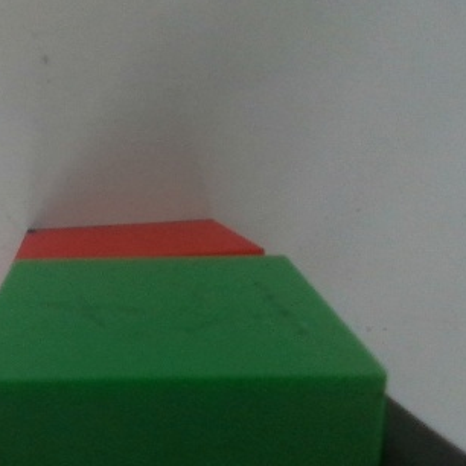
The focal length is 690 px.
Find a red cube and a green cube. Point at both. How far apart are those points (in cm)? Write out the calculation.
Red cube: at (136, 239), depth ≈ 16.7 cm
Green cube: at (169, 378), depth ≈ 7.9 cm
Gap in the image plane ≈ 1.7 cm
Depth gap = 16.7 − 7.9 = 8.8 cm
Straight-line distance = √(gap in the image plane² + depth gap²) = √(1.7² + 8.8²) = 9.0 cm
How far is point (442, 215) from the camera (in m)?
0.18
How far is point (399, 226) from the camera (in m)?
0.18
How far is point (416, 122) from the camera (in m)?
0.18
